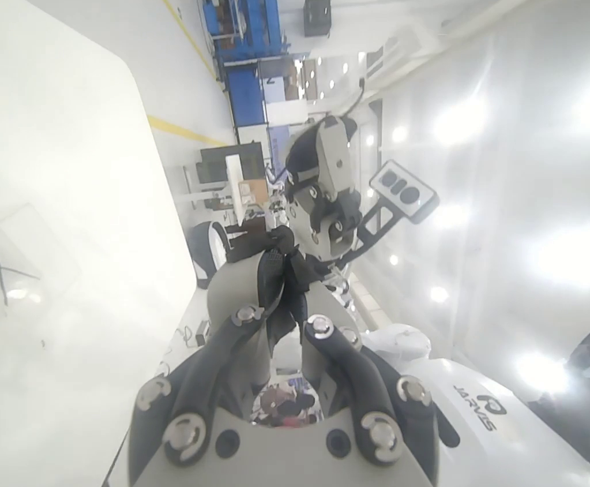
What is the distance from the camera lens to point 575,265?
3442 mm

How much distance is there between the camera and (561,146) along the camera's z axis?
3429 millimetres

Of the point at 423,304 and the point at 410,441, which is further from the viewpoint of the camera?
the point at 423,304

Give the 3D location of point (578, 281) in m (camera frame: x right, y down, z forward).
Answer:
(3.715, 0.523, 3.438)

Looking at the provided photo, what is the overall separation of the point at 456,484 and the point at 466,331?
224.26 inches

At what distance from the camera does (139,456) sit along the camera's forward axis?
2.26 inches

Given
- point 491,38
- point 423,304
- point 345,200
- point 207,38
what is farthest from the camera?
point 423,304

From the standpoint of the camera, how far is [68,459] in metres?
0.282

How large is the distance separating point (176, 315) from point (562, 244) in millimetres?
4847

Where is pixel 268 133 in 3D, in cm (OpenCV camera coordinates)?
(-65.4, -261.3, 638.5)

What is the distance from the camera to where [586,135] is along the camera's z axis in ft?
10.552

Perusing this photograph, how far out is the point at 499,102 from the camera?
4.010 meters

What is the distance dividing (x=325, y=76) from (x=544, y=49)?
4117 millimetres

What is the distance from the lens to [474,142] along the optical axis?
4.394 m

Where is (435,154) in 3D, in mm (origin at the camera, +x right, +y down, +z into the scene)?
(2644, -1650, 5043)

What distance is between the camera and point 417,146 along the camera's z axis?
5.384 meters

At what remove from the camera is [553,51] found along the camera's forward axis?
3397mm

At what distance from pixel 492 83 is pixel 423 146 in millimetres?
1361

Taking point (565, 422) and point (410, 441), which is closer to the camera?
point (410, 441)

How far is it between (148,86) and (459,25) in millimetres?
4739

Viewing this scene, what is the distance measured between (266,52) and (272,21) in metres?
0.476

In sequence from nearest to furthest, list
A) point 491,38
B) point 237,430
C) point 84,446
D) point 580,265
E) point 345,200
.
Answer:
point 237,430
point 345,200
point 84,446
point 580,265
point 491,38
